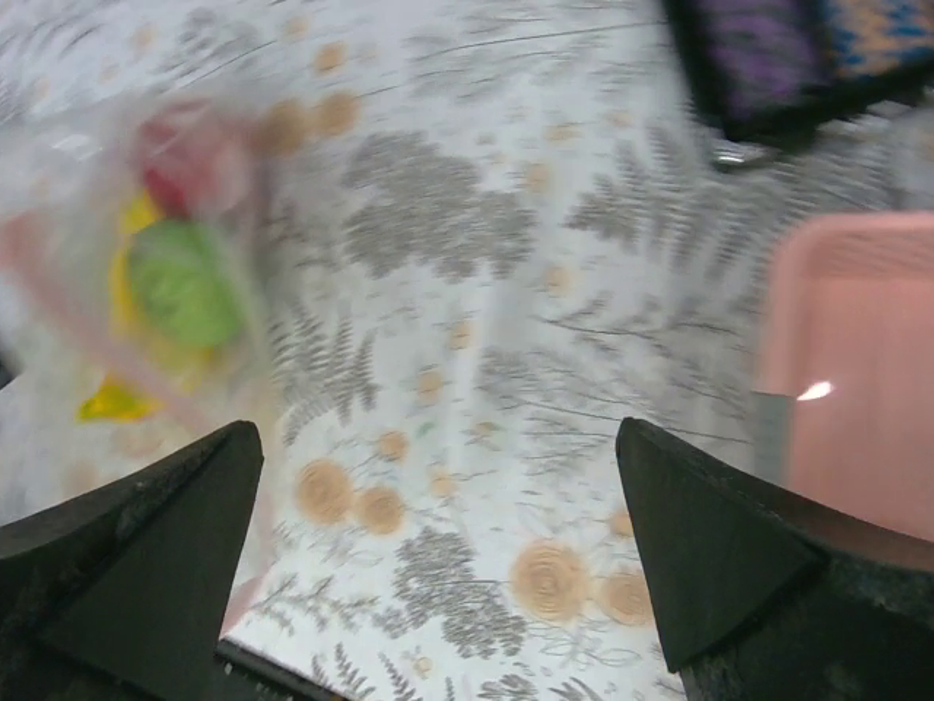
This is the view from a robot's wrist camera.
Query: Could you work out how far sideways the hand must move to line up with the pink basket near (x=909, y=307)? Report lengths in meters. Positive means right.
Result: 0.211
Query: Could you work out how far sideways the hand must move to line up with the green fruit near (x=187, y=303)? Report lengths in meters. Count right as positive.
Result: -0.136
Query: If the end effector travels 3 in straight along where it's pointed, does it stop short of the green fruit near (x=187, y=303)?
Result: Yes
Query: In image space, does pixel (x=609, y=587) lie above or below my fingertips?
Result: Below
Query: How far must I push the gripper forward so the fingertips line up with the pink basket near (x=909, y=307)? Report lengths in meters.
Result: 0.115
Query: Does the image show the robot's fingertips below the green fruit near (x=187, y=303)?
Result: Yes
